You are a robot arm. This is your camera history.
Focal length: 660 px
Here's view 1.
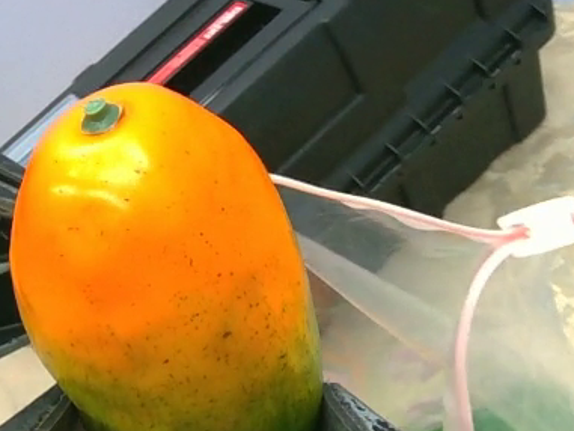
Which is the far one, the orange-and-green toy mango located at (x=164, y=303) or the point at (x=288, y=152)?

the point at (x=288, y=152)

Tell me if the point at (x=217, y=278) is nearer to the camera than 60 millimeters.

no

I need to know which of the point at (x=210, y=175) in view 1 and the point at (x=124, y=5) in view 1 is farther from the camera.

the point at (x=124, y=5) in view 1

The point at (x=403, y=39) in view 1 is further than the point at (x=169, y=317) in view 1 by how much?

313 millimeters

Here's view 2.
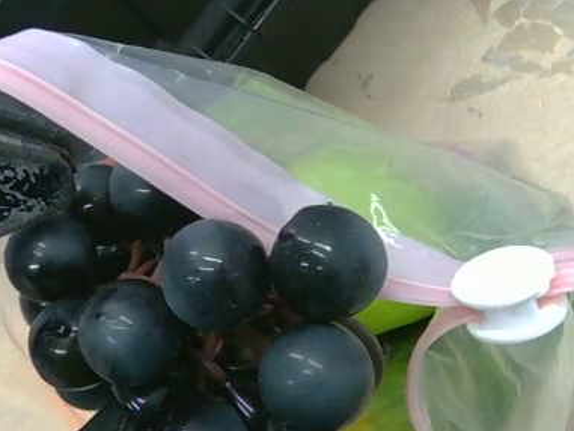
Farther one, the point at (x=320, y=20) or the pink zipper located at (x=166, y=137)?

the point at (x=320, y=20)

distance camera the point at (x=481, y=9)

399 millimeters

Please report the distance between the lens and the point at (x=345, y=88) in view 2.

423 millimeters

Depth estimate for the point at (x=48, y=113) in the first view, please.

454 millimeters

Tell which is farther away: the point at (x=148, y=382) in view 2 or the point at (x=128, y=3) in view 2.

the point at (x=128, y=3) in view 2

